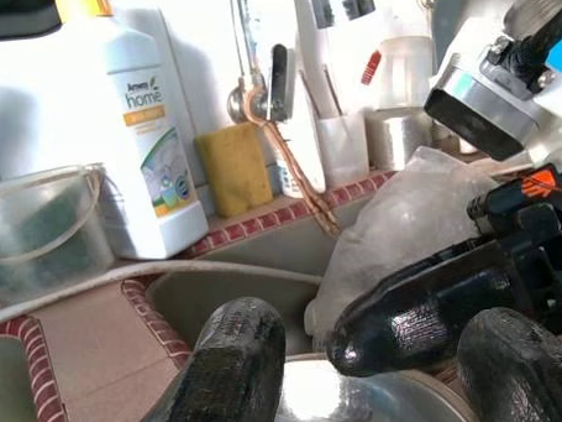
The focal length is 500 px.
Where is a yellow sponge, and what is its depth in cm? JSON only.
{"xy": [230, 152], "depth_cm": 54.1}
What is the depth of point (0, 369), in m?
0.407
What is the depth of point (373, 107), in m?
0.634
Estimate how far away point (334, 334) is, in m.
0.186
